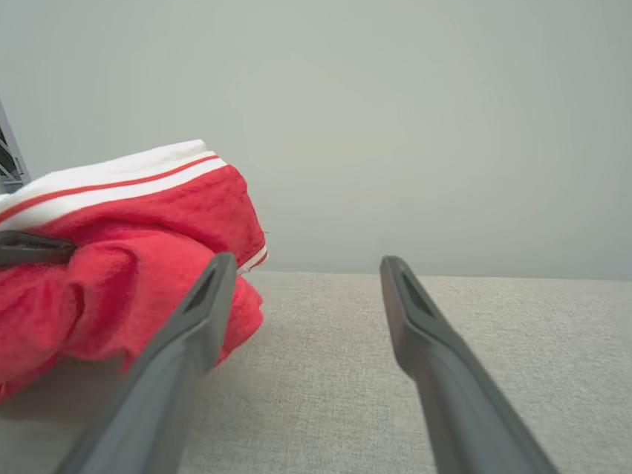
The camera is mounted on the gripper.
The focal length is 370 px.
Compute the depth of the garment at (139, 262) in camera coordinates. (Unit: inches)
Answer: Estimated at 6.1 in.
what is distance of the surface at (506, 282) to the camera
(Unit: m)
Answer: The camera is 0.406 m from the surface at (506, 282).
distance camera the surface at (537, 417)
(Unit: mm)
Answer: 238 mm or so.
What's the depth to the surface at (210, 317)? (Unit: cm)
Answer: 8.2 cm.
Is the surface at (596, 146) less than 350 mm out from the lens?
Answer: Nope.
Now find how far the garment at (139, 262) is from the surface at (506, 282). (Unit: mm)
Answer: 380 mm or so.
